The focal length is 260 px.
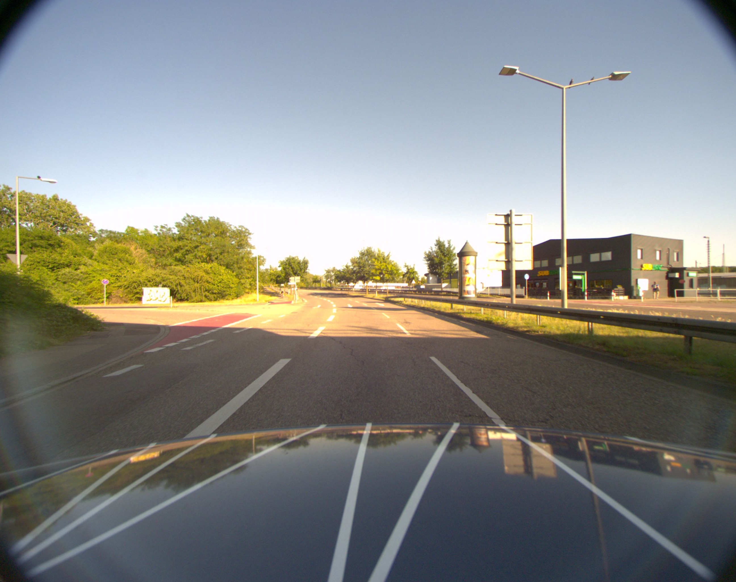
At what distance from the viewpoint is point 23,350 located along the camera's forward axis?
6.82 m

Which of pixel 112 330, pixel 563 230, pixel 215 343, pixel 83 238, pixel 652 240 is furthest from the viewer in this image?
pixel 83 238

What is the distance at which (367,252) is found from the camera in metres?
52.2

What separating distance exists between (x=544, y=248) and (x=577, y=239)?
4.38 metres

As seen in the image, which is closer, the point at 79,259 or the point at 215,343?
the point at 215,343

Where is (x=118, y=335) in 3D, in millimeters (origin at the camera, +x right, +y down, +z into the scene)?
(-9952, 1654, 10247)

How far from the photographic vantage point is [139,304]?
30913mm

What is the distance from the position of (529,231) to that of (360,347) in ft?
39.5

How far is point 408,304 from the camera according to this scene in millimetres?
23985

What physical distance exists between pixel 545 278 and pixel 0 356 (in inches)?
1896

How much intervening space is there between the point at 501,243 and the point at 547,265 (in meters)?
31.2

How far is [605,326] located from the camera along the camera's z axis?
5.74 meters

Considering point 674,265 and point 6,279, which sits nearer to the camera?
point 6,279

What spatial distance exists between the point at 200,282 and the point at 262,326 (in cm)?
2919

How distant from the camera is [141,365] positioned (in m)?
6.33

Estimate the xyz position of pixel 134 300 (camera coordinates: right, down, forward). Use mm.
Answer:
(-30228, 824, 33270)

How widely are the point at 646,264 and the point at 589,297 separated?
710 centimetres

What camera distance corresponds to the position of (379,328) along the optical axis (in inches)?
449

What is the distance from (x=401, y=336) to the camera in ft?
30.0

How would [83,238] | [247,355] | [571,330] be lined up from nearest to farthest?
[247,355] → [571,330] → [83,238]

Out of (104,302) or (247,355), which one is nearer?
(247,355)

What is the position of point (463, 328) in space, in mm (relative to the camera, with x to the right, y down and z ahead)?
(3744, 1396, 10316)

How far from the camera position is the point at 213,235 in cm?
4703
